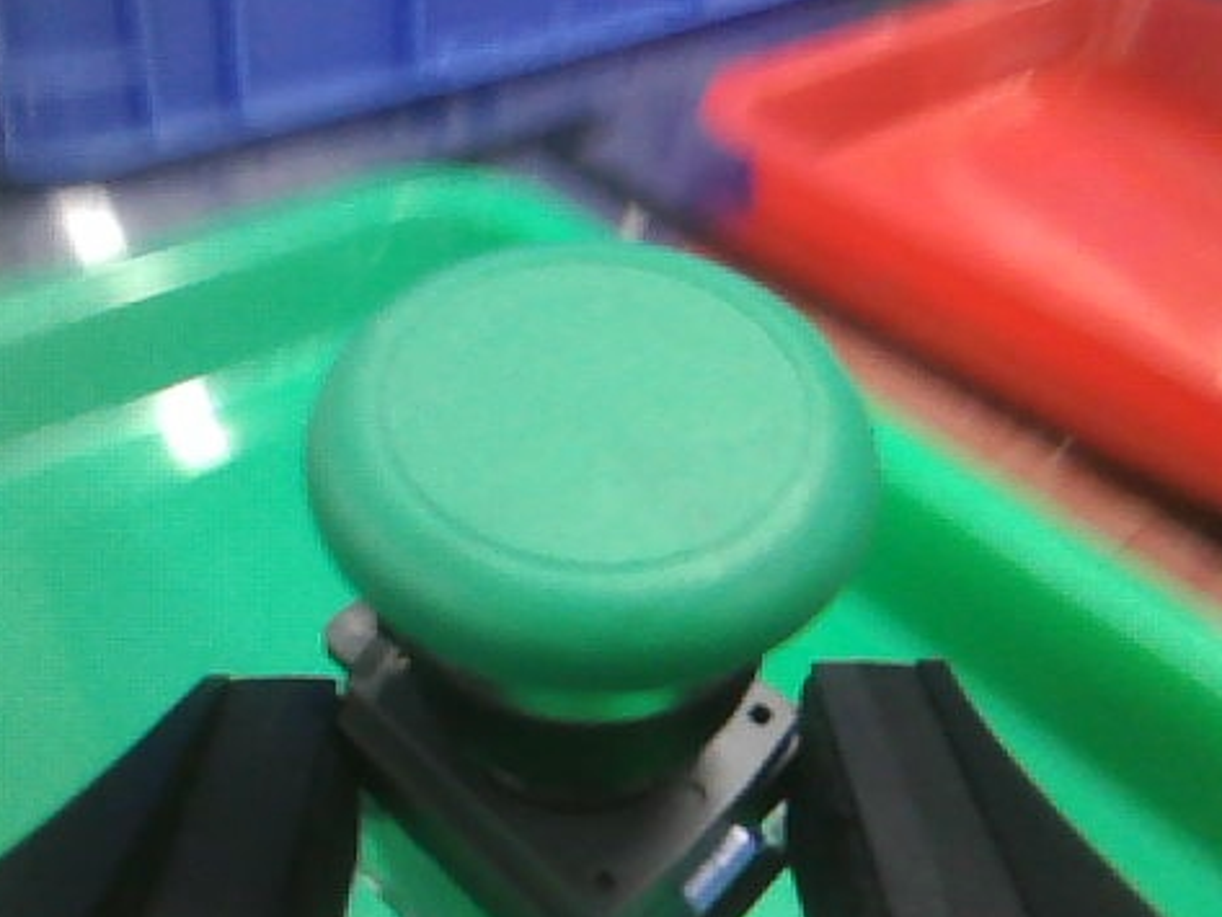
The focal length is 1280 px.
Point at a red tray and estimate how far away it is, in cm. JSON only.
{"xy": [1114, 189], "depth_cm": 43.0}
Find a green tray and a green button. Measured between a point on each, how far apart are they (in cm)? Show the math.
Green tray: at (42, 512), depth ≈ 26.8 cm
Green button: at (592, 463), depth ≈ 8.4 cm
Gap in the image plane ≈ 11.2 cm
Depth gap = 26.8 - 8.4 = 18.4 cm
Straight-line distance = √(gap in the image plane² + depth gap²) = √(11.2² + 18.4²) = 21.5 cm
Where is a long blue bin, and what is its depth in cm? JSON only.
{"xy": [99, 21], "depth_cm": 35.1}
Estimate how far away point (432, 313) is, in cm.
9.4
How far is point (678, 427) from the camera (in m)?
0.087
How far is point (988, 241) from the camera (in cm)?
39.5
